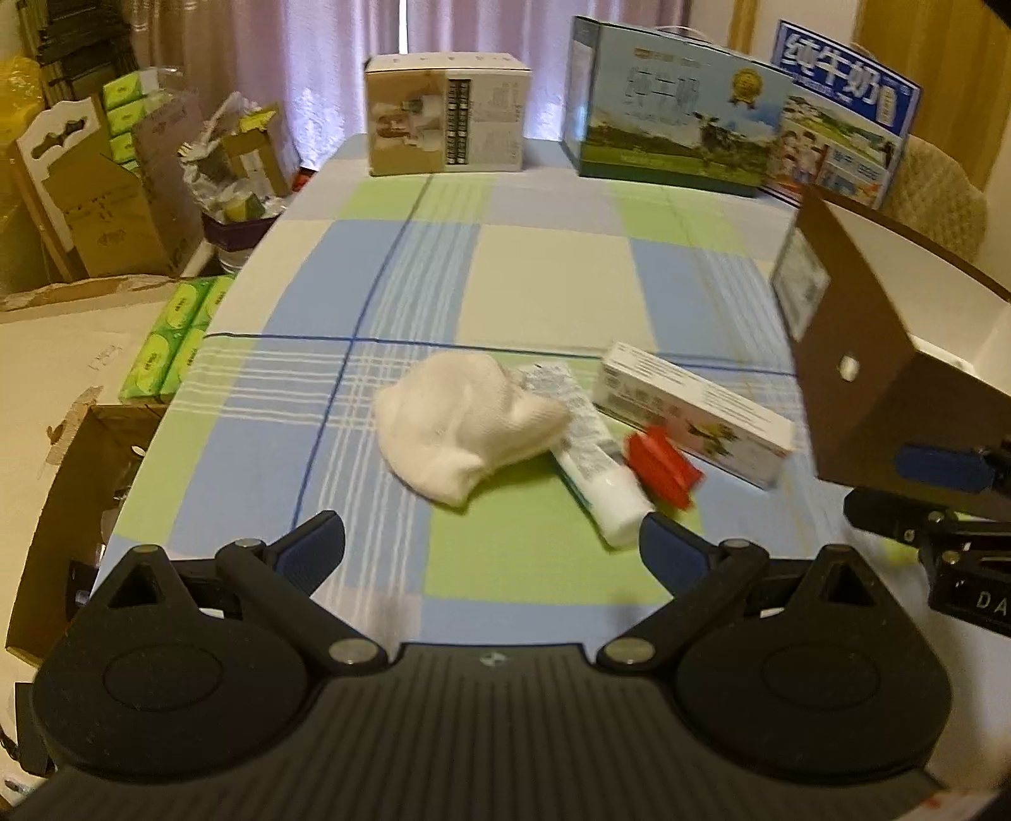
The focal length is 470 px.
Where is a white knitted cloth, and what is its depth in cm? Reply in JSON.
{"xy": [458, 420], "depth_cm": 22.5}
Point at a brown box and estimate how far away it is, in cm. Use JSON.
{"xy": [851, 275], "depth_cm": 24.3}
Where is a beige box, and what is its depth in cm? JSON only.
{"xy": [443, 109], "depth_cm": 44.0}
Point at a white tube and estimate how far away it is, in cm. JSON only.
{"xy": [598, 477], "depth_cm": 22.7}
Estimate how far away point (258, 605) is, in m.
0.070
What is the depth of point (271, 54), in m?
1.047
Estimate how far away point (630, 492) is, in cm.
21.7
